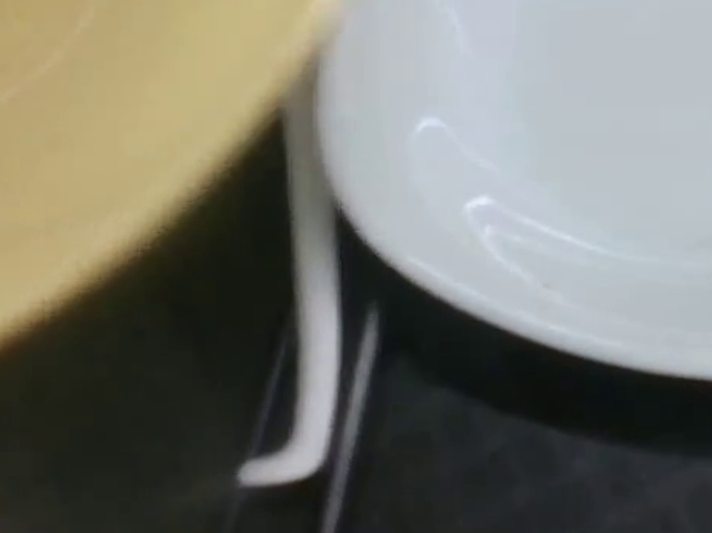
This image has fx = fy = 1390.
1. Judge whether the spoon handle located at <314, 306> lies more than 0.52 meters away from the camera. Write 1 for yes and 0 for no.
0
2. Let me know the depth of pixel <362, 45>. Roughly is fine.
0.25 meters
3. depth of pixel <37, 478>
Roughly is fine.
0.28 meters
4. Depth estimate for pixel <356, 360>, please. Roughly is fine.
0.27 meters
